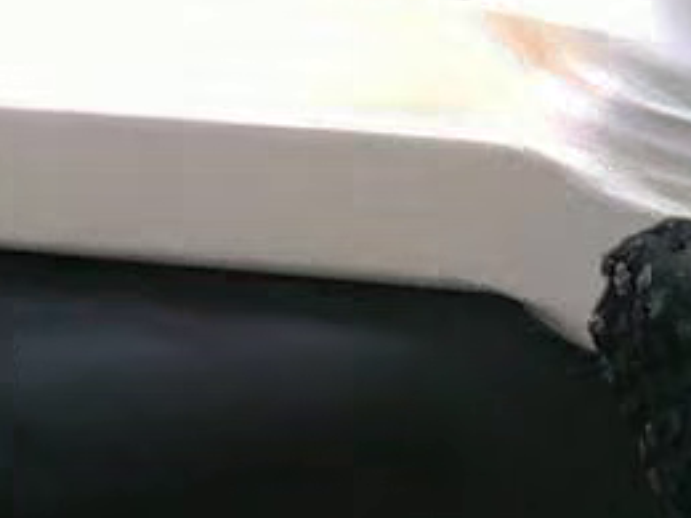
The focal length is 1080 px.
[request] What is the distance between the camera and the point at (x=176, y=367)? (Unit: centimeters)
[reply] 20.0 centimeters
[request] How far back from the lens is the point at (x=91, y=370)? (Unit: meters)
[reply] 0.197 meters
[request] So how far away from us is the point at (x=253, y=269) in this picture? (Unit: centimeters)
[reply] 21.1 centimeters
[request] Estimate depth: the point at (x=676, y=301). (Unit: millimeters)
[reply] 90 millimeters
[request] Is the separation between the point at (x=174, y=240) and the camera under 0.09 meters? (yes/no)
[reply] no
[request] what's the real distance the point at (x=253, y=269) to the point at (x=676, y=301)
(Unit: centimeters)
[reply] 12.9 centimeters
